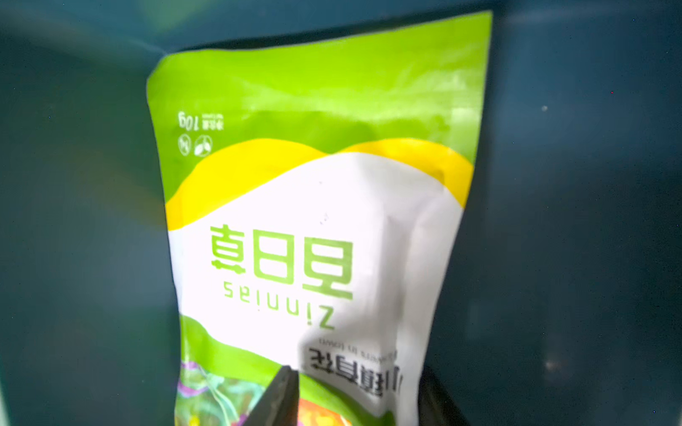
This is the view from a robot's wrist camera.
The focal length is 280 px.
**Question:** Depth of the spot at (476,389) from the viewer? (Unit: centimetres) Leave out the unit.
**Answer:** 8.9

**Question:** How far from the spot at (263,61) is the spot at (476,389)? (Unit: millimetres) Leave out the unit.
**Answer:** 117

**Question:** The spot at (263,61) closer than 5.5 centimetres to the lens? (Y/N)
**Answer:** N

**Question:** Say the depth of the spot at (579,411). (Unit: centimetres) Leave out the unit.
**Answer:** 7.9

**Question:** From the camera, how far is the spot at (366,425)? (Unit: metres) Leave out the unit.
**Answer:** 0.084

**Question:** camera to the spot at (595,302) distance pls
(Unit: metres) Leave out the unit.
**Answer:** 0.074

